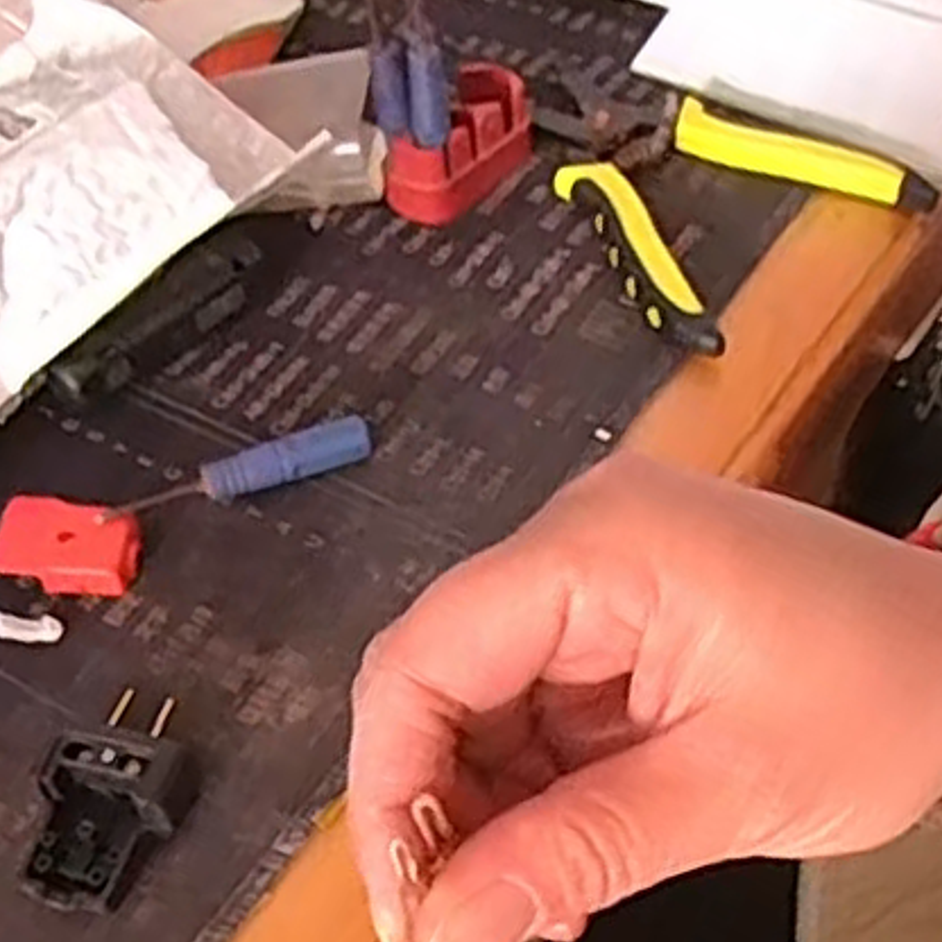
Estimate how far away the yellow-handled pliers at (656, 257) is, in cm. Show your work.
Opposite edges: (547, 98), (723, 351)
Real size parallel to the image plane: about 11.5 cm
Size in pixels = sqrt((723 - 547)^2 + (351 - 98)^2) = 308 px
Focal length: about 1310 px
Distance = focal length * real size / size in pixels = 1310 * 11.5 / 308 = 48.9 cm
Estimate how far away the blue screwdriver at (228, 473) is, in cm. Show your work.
Opposite edges: (114, 510), (370, 425)
Real size parallel to the image plane: about 8.5 cm
Size in pixels = sqrt((370 - 114)^2 + (510 - 425)^2) = 270 px
Distance = focal length * real size / size in pixels = 1310 * 8.5 / 270 = 41.2 cm
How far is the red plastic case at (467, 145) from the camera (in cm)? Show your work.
Opposite edges: (522, 78), (397, 216)
Real size parallel to the image plane: about 6.9 cm
Size in pixels = sqrt((522 - 397)^2 + (216 - 78)^2) = 186 px
Distance = focal length * real size / size in pixels = 1310 * 6.9 / 186 = 48.6 cm
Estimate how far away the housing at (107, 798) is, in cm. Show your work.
Opposite edges: (170, 695), (49, 904)
Real size parallel to the image plane: about 6.4 cm
Size in pixels = sqrt((170 - 49)^2 + (904 - 695)^2) = 241 px
Distance = focal length * real size / size in pixels = 1310 * 6.4 / 241 = 34.8 cm
